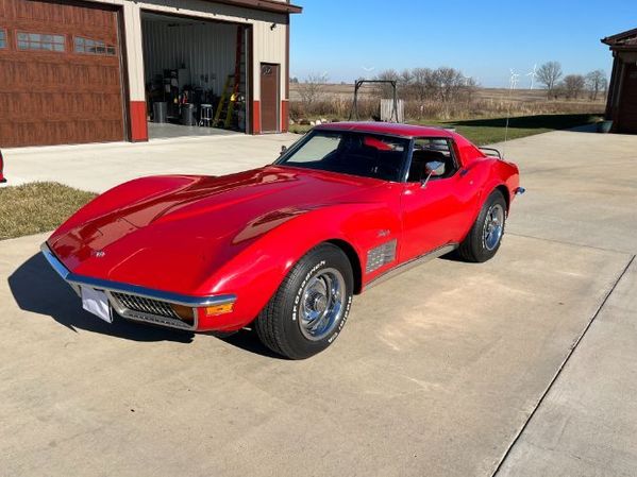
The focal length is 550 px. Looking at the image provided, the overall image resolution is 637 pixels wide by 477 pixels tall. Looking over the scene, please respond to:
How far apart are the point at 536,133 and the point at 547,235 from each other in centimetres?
1590

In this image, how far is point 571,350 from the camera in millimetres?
3512

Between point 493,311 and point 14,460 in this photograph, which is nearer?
point 14,460

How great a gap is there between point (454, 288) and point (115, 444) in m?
2.93

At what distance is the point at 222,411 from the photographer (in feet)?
9.08

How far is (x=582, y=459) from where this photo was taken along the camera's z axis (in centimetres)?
247

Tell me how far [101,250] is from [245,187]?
46.5 inches

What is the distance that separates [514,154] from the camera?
14.4 m

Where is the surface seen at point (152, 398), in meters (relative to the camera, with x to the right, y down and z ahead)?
(-0.86, 0.83, 2.86)

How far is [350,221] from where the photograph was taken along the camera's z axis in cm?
339

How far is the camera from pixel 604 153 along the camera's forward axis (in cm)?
1527

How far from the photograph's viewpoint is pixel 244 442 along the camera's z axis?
8.31 ft

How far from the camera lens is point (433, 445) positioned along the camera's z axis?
2.54m

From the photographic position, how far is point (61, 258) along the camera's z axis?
3.29 m

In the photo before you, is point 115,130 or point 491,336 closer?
point 491,336

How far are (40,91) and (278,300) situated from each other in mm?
12424

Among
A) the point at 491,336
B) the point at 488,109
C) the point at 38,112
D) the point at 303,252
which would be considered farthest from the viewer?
the point at 488,109

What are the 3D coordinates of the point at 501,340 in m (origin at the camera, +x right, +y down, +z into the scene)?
(1.20, 0.67, 3.63)

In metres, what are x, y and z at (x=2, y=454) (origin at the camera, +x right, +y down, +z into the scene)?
(-1.38, 0.94, 2.41)

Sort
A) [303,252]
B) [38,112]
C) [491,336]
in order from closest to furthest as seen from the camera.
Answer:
[303,252] → [491,336] → [38,112]

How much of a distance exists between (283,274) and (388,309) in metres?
1.39

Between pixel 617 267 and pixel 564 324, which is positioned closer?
pixel 564 324

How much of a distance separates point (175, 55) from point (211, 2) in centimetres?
655
